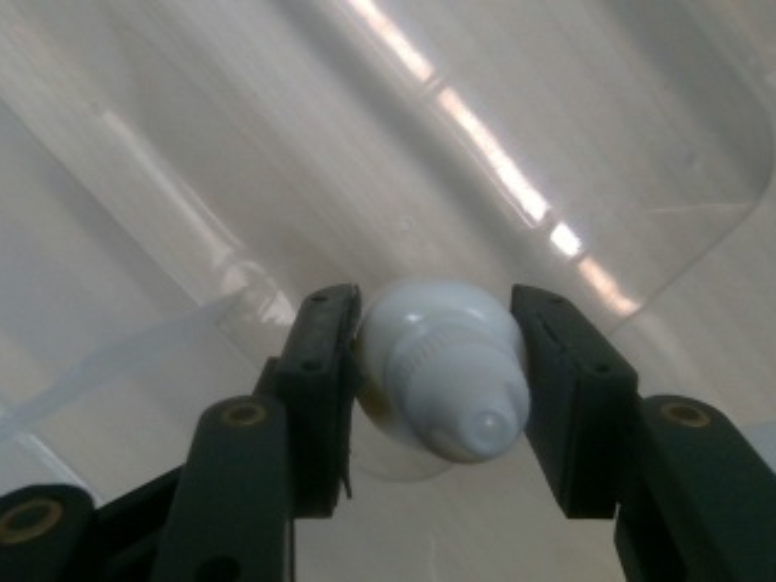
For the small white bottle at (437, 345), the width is 2.6 cm.
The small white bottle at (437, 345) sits 8.0 cm from the camera.
